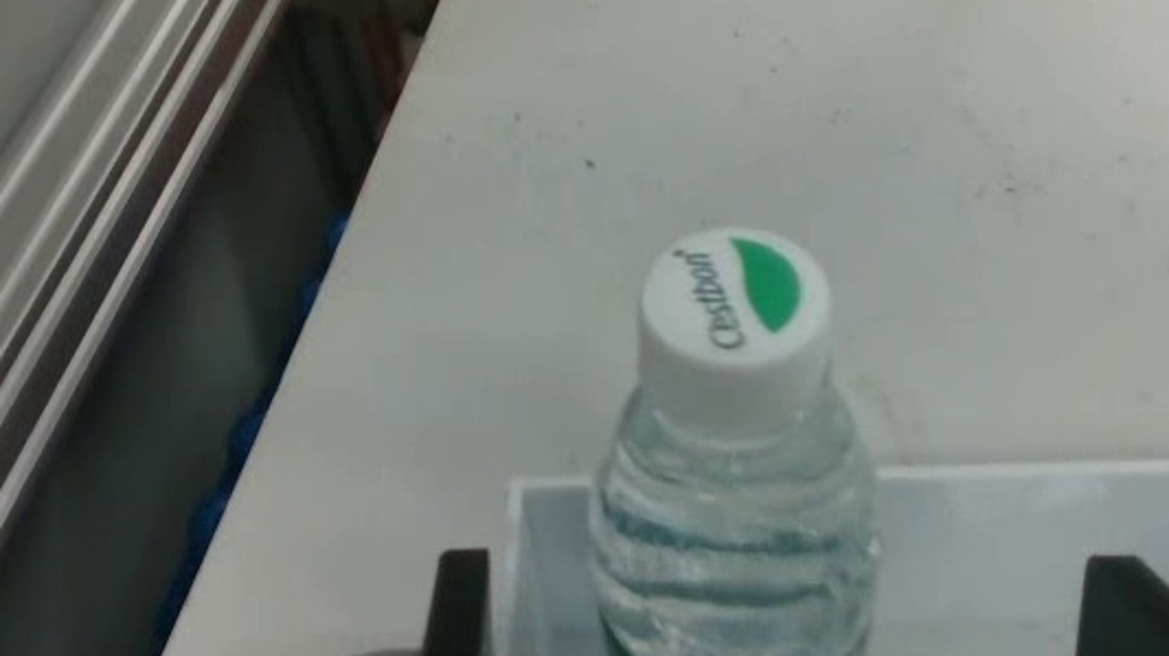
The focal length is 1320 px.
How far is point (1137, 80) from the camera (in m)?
0.51
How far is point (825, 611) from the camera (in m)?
0.26
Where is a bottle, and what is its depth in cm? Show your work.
Location: (738, 525)
Edges: (588, 524), (873, 506)
Size in the image = √((873 − 588)² + (524 − 506)²) = 286 px
Physical size ≈ 5.6 cm
Distance from the camera = focal length × physical size ÷ size in the image = 1320 × 5.6 ÷ 286 = 25.8 cm
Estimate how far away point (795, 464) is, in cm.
23.8
